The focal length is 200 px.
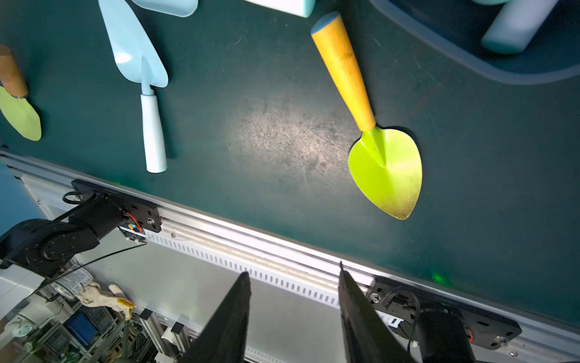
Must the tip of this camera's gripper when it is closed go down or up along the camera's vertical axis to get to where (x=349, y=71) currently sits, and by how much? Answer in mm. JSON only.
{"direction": "up", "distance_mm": 131}

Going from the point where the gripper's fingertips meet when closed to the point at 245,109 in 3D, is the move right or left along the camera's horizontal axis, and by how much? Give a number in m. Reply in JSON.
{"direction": "left", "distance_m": 0.059}

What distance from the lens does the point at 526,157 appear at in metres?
0.194

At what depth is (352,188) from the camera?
25.9cm

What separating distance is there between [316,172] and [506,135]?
186 millimetres

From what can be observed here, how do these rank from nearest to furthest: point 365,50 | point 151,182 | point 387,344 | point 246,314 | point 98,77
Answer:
1. point 387,344
2. point 246,314
3. point 365,50
4. point 98,77
5. point 151,182

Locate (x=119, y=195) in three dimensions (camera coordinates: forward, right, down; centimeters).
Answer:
(38.5, -32.2, 4.3)

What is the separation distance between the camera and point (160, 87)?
26.4 centimetres

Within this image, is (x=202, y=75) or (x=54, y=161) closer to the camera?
(x=202, y=75)

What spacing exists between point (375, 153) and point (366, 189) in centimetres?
4.5

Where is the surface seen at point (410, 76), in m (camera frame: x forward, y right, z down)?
(0.188, 0.112, -0.082)

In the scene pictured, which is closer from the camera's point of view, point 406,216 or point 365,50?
point 365,50

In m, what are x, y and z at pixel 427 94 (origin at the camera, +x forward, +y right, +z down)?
(0.192, 0.130, -0.068)

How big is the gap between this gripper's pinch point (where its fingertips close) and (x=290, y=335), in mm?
511

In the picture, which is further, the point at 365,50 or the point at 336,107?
the point at 336,107

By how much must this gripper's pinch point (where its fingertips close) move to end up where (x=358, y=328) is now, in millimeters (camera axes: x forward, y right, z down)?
(-19, 20, 3)

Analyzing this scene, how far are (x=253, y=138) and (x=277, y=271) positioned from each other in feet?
0.805

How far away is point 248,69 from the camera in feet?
0.735

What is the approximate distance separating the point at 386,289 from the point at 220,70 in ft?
1.202

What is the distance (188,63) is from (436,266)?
40.6 cm

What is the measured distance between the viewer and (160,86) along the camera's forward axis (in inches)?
10.03

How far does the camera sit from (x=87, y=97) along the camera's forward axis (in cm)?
30.6

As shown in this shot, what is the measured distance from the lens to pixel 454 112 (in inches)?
7.56

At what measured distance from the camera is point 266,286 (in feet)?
1.369

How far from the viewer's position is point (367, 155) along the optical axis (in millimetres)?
231

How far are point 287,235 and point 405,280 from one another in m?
0.189

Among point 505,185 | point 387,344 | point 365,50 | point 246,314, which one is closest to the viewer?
point 387,344
